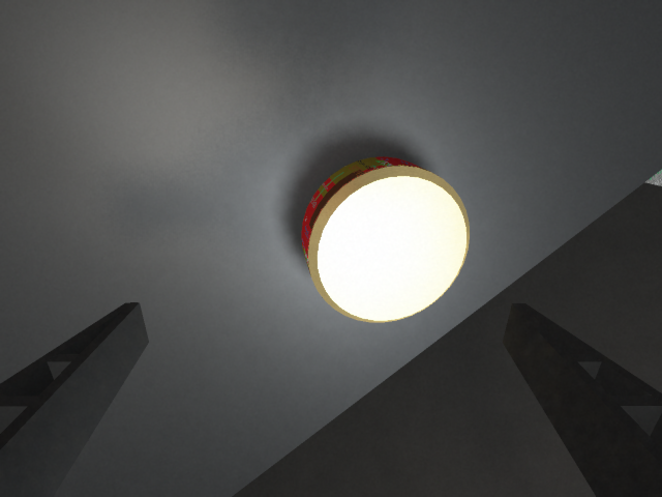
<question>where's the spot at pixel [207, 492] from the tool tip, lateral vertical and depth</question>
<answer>Travel 88 mm to the left, 207 mm down and 81 mm forward.</answer>
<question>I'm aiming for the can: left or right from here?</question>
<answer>Hmm, right.</answer>
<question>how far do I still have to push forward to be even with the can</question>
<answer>Roughly 73 mm.</answer>
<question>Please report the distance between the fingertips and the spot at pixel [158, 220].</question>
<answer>Around 123 mm, I'd say.</answer>
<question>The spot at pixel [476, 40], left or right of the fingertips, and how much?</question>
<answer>Close to 75 mm to the right.</answer>
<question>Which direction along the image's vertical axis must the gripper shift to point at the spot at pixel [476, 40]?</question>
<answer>The answer is up.</answer>
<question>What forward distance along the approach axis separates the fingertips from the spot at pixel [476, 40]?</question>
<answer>120 mm forward.</answer>
